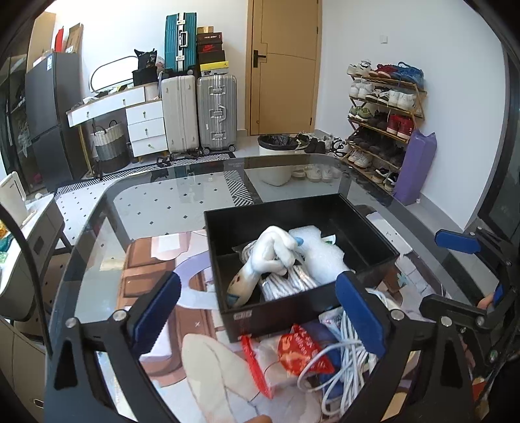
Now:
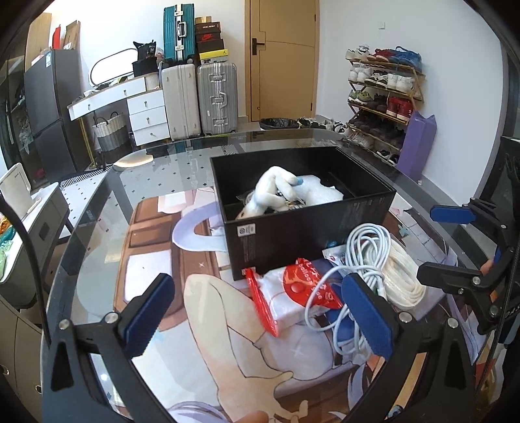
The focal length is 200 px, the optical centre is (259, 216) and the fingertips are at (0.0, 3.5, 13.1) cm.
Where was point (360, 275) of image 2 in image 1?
[353, 350]
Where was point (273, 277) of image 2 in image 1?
[268, 347]
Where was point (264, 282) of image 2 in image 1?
[259, 351]
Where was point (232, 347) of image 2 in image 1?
[229, 405]
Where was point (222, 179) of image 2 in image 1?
[216, 232]
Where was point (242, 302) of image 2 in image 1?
[238, 364]
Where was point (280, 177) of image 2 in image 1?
[279, 242]
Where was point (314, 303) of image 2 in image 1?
[306, 373]
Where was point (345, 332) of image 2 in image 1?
[335, 392]
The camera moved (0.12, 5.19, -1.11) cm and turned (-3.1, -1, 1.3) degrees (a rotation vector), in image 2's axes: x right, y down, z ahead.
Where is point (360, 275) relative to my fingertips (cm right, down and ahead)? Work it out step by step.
In image 1: (353, 350)
Lens distortion: too large to triangulate
Depth by eye: about 13.6 cm
Right of the camera: about 7.9 cm
Down from the camera: about 4.6 cm
Offset = (right, down, depth) - fingertips = (7.9, 4.6, 13.6) - (0.0, 3.5, 13.1) = (7.9, 1.1, 0.5) cm
Between the fingers? no
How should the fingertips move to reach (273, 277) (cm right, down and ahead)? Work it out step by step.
In image 1: (268, 347)
Lens distortion: too large to triangulate
Depth by eye: about 16.0 cm
Right of the camera: about 1.2 cm
Down from the camera: about 5.1 cm
Offset = (right, down, depth) - fingertips = (1.2, 5.1, 16.0) - (0.0, 3.5, 13.1) = (1.2, 1.6, 2.9) cm
Between the fingers? no
